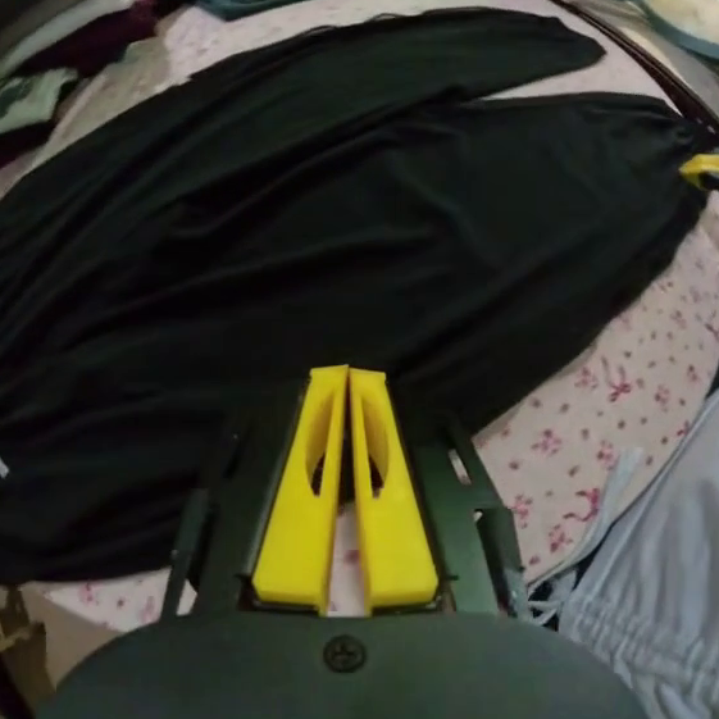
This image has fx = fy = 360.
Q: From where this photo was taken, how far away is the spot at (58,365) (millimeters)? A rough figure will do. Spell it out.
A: Two hundred thirty-two millimetres.
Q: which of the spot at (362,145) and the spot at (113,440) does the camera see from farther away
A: The spot at (362,145).
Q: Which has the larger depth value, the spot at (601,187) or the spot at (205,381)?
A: The spot at (601,187).
